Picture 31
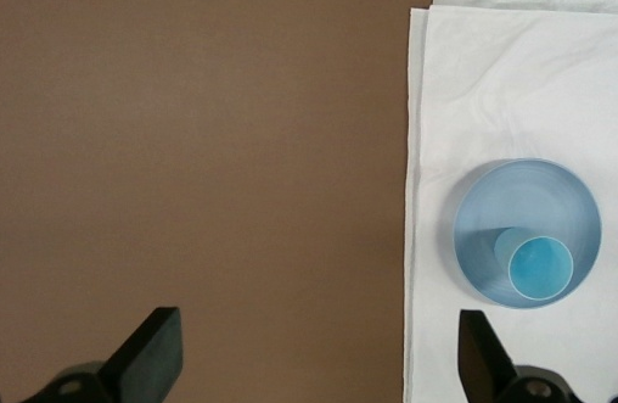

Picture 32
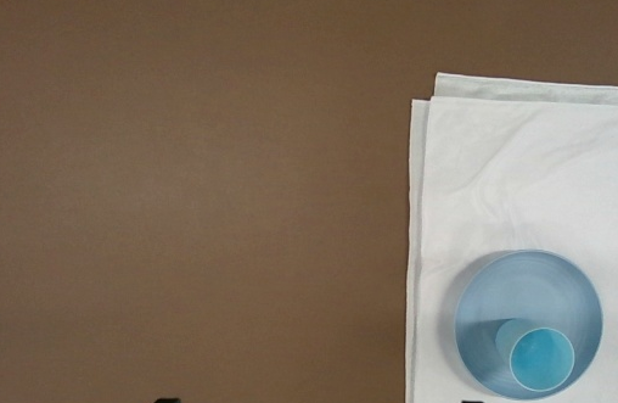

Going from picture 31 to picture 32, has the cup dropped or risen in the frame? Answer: dropped
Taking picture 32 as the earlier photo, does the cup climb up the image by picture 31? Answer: yes
